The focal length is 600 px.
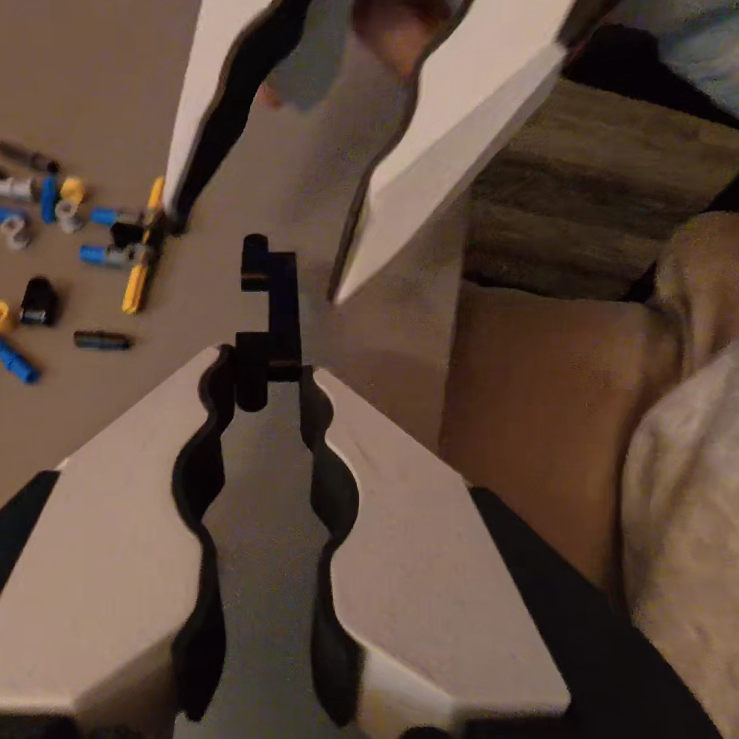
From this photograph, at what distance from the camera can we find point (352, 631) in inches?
2.73

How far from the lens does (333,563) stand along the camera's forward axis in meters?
0.078

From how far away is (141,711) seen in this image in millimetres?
61

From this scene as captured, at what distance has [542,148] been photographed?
1373 mm

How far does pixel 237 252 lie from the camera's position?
0.208 meters

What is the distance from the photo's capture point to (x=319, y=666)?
86mm

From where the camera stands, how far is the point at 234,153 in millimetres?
231

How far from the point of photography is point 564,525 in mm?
189

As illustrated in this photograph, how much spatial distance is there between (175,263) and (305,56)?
74 millimetres

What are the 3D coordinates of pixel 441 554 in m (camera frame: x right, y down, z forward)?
(0.009, 0.026, 0.082)

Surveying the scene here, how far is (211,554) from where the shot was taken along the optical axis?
0.254 ft

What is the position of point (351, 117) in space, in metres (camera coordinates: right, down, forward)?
(-0.009, -0.099, 0.251)

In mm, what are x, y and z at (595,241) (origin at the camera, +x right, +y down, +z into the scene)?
(419, -237, 1266)
